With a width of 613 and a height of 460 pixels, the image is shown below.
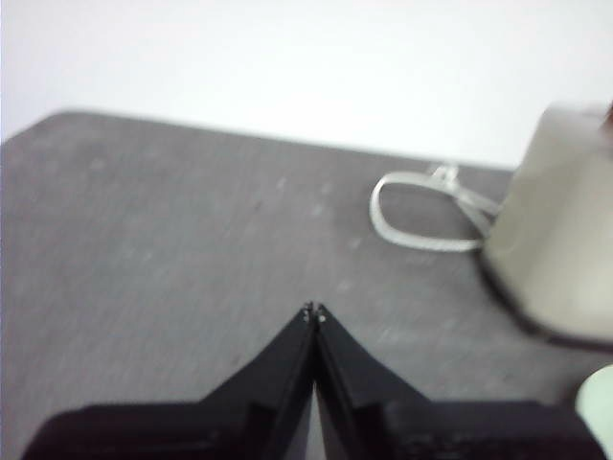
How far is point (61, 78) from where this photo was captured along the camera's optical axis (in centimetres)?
71.9

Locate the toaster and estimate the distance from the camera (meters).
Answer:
(556, 231), 0.372 meters

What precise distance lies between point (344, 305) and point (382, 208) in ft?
0.777

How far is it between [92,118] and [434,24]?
0.591 metres

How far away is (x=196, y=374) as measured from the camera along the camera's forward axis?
0.312m

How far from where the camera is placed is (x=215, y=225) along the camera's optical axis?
494mm

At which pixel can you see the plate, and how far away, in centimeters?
[599,407], 33.4 centimeters

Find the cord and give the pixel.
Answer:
[424, 242]

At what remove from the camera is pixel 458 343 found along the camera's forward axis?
38.3 cm

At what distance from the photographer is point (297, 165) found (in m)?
0.698

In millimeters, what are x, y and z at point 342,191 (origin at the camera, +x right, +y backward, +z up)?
(42, -637, 58)

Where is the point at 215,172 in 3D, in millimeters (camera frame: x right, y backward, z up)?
(-141, -621, 82)

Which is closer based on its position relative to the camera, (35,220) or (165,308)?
(165,308)

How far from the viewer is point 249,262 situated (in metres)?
0.441

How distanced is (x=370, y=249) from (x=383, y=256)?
0.71 inches

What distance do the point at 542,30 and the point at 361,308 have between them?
619 mm

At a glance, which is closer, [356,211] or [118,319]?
[118,319]

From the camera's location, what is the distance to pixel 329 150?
786 millimetres

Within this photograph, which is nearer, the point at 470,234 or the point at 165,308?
the point at 165,308

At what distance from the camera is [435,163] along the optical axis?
82.3 cm
